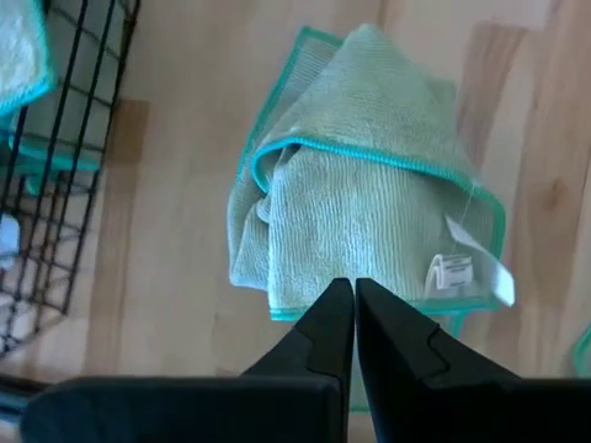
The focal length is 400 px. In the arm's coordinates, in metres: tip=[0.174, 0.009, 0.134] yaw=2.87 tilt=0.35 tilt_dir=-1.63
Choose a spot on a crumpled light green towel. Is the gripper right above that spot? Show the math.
Crumpled light green towel: at (351, 198)
Spot straight below the gripper: (352, 264)
Error right in the image ≈ 0.000 m
Error up in the image ≈ 0.031 m
Image right, in the arm's axes = (cos(yaw), sin(yaw)) = (cos(2.87), sin(2.87)) = (-0.963, 0.268)
Image up, in the arm's axes = (-sin(yaw), cos(yaw)) = (-0.268, -0.963)
Move = error right * image right + error up * image up = 0.000 * (-0.963, 0.268) + 0.031 * (-0.268, -0.963) = (-0.008, -0.030) m
Target = tip + move = (0.174, 0.009) + (-0.008, -0.030) = (0.166, -0.021) m
Distance to move = sqrt((-0.008)^2 + (-0.030)^2) = 0.031 m
Lined up (within 0.02 m)? 0.031 >= 0.02, so no
